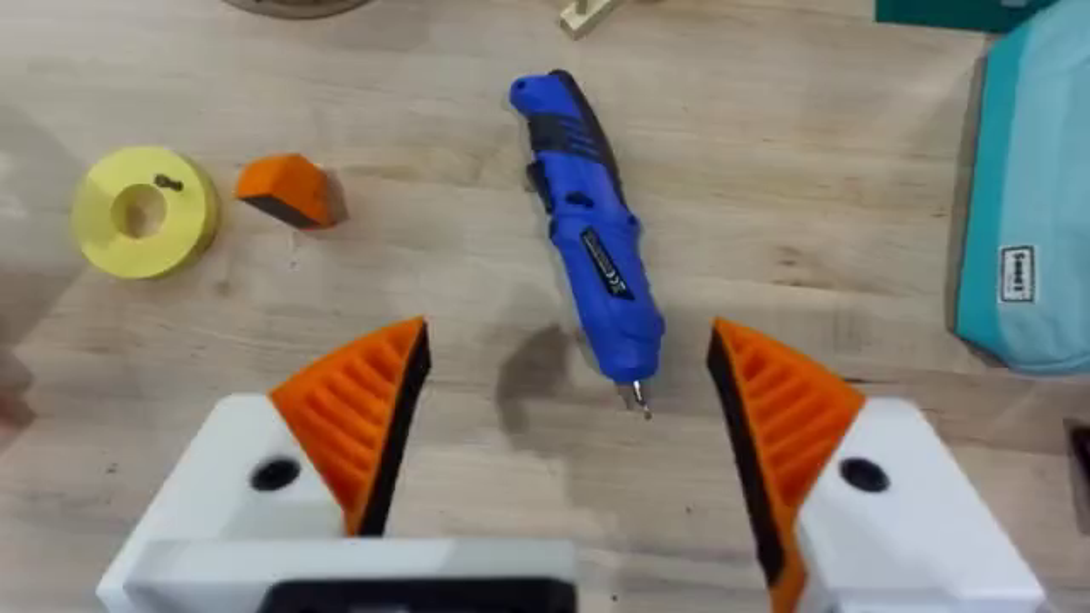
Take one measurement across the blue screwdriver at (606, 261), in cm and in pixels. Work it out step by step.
Actual span ≈ 19.9 cm
Edge pixels: (538, 75), (648, 377)
Span in the image = √((648 − 538)² + (377 − 75)²) = 321 px
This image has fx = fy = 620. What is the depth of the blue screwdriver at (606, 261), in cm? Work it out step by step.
Distance from the camera = focal length × actual span / span in the image = 620 × 19.9 / 321 = 38.4 cm
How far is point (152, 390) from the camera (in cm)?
41.1
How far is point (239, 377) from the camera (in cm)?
41.1
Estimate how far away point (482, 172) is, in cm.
42.1
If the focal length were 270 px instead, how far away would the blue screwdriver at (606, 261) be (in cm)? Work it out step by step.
Distance from the camera = focal length × actual span / span in the image = 270 × 19.9 / 321 = 16.7 cm
